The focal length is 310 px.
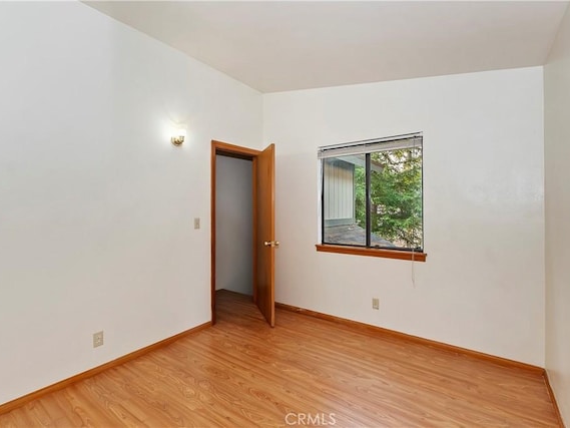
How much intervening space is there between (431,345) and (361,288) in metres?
0.82

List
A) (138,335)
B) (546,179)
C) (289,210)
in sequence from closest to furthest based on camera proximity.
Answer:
(546,179), (138,335), (289,210)

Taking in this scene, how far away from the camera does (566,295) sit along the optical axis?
175 cm

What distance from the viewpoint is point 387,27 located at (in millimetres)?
2194

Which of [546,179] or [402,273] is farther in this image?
[402,273]

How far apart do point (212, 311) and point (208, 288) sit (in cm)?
26

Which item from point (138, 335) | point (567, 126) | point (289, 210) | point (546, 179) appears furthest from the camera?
point (289, 210)

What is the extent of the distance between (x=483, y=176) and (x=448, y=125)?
21.5 inches

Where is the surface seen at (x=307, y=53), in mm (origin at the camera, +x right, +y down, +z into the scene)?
(195, -1409, 2685)

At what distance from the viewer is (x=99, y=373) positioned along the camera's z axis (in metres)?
2.37

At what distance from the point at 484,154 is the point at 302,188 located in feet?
6.19

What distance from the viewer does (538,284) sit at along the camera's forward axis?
2.37 metres

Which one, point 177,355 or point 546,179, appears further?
point 177,355

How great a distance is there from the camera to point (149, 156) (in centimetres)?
274

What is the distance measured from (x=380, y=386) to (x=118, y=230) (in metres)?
2.35

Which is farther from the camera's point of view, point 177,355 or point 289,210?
point 289,210

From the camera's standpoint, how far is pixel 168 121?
2.90 m

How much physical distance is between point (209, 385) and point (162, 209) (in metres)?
1.54

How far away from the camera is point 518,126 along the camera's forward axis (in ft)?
7.94

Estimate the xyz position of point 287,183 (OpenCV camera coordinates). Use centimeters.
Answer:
(3, -38, 385)

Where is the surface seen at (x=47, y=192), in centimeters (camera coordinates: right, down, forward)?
(-163, -14, 213)

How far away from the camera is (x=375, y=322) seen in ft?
10.4

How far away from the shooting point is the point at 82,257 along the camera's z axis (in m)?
2.30
